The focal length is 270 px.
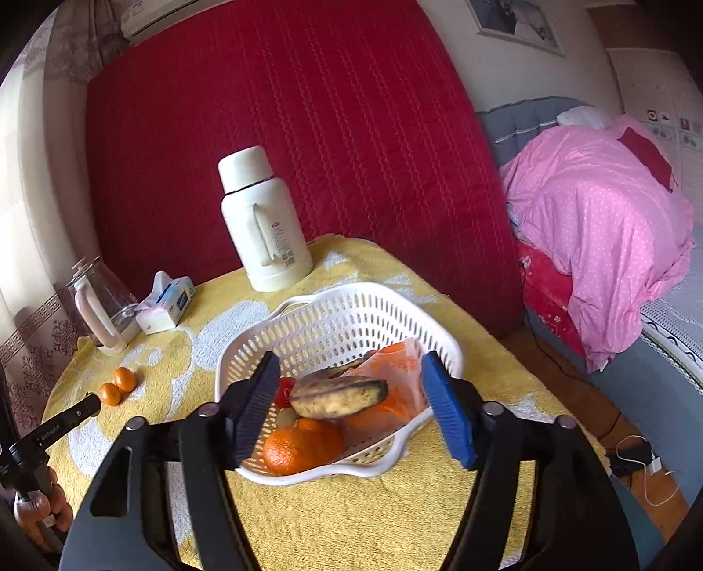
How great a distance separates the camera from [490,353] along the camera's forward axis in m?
0.237

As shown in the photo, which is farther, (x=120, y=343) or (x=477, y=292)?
(x=477, y=292)

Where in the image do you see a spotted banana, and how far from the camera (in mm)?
[338,398], 153 mm

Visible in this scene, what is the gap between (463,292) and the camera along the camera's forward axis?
1048 millimetres

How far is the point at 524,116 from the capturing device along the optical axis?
1089 mm

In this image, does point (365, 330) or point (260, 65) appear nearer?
point (365, 330)

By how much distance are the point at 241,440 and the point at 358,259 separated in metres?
0.434

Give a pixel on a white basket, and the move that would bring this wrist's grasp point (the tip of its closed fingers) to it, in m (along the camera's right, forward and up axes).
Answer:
[334, 316], offset (-0.015, 0.139, 0.008)

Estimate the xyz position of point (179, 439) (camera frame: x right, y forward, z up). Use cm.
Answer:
(-4.8, 5.6, -4.3)

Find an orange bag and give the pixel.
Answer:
(396, 395)

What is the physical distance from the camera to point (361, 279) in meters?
0.412

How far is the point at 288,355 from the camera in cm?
25.9

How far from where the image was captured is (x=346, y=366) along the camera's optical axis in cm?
25.0

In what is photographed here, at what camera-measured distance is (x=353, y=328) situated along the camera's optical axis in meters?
0.273

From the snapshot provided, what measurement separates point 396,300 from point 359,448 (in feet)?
0.421

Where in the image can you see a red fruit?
(286,391)

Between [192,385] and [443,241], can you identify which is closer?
[192,385]

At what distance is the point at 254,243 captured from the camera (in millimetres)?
416

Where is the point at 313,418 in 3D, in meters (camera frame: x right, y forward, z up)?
(-0.024, 0.171, -0.090)

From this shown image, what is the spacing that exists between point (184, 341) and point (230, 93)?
964mm

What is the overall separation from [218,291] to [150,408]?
0.971 ft
